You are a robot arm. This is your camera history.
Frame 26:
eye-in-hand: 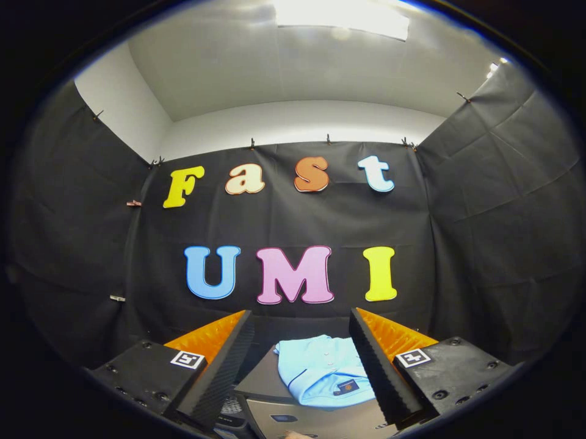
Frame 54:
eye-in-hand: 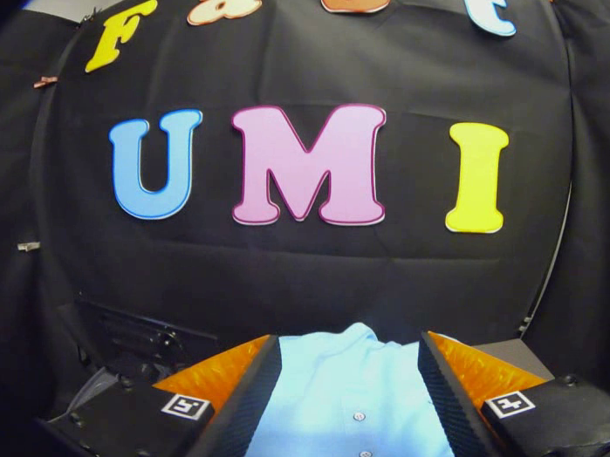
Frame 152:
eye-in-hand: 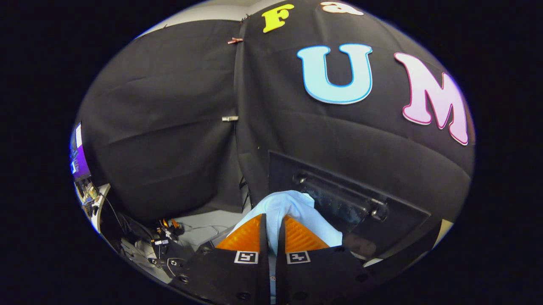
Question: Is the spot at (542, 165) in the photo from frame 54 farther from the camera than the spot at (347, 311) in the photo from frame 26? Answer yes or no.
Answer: no

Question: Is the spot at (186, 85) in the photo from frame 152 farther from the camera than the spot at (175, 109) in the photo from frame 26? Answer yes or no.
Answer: no

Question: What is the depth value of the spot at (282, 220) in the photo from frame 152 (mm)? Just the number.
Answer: 117

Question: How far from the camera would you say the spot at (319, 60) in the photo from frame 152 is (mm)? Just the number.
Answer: 403

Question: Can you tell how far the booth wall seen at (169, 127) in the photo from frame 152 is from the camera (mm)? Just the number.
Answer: 602

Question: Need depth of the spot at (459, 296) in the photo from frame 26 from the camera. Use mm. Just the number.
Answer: 560

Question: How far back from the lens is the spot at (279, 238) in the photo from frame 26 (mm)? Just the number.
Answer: 911

